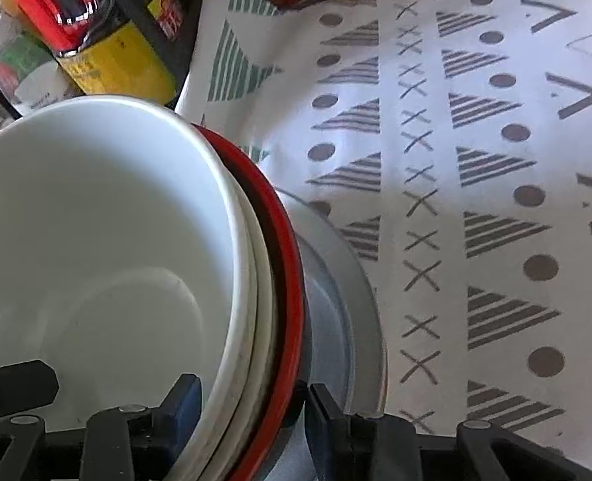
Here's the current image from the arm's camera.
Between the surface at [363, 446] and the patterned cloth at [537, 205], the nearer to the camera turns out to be the surface at [363, 446].
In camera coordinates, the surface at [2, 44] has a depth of 33.9 centimeters.
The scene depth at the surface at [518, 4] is 33.1 centimeters.
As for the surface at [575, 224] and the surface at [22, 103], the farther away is the surface at [22, 103].
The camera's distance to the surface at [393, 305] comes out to 24.9 centimeters.
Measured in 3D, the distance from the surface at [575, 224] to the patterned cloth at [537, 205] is 2.4 centimeters.
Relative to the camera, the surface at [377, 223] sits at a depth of 27.7 centimeters.
